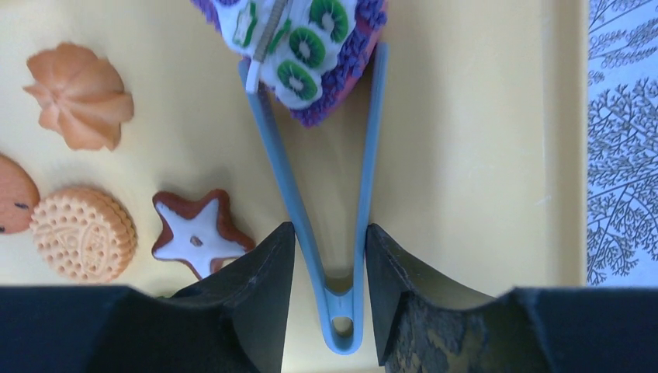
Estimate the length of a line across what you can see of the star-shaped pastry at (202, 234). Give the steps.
Actual span ~ 3.9 cm
Opposite edges: (159, 236), (243, 233)
Span in pixels = sqrt((243 - 159)**2 + (236 - 233)**2) = 84 px
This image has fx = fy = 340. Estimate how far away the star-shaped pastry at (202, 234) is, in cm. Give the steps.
Distance from the camera = focal length * actual span / span in pixels = 340 * 3.9 / 84 = 15.8 cm
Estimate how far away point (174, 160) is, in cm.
14.9
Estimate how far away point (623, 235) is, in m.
0.14
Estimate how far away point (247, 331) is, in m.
0.07
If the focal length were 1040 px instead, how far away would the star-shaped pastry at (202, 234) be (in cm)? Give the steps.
Distance from the camera = focal length * actual span / span in pixels = 1040 * 3.9 / 84 = 48.3 cm
